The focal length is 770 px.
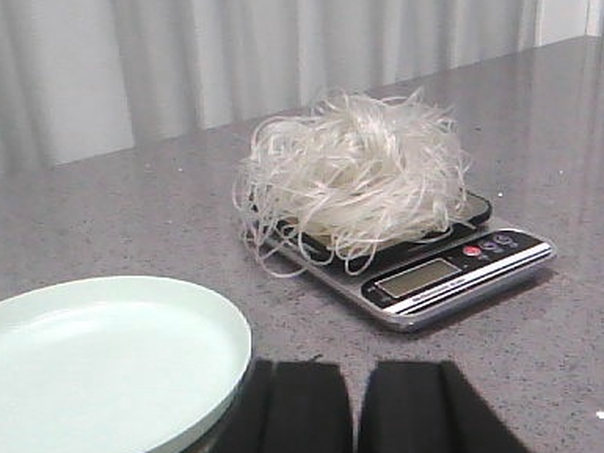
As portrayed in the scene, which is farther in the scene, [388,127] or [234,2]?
[234,2]

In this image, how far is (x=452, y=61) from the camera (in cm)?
105.9

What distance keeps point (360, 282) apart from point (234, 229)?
6.61 inches

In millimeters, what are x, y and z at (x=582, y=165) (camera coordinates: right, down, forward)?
(259, -57, 695)

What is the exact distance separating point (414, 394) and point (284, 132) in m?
0.460

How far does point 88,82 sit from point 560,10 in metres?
0.712

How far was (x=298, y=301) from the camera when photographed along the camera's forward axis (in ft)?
1.667

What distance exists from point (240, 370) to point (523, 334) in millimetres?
170

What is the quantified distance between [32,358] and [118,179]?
0.306 m

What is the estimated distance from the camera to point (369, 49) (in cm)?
98.5

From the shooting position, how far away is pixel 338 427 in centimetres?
9.6

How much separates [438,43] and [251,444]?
0.995 metres

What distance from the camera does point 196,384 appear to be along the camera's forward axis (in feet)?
1.402

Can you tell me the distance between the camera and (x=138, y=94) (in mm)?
860

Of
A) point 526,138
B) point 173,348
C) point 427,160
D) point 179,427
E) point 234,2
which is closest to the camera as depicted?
point 179,427

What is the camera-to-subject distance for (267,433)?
0.309 feet

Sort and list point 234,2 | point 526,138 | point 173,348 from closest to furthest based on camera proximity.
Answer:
1. point 173,348
2. point 526,138
3. point 234,2

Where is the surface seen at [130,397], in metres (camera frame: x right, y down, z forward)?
(-0.092, 0.092, 0.424)

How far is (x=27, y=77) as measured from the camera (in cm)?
79.6

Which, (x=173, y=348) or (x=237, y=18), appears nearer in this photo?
(x=173, y=348)

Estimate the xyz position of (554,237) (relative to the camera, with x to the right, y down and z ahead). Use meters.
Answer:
(0.190, 0.008, 0.569)

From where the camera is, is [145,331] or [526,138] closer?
[145,331]

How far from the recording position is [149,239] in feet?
2.022
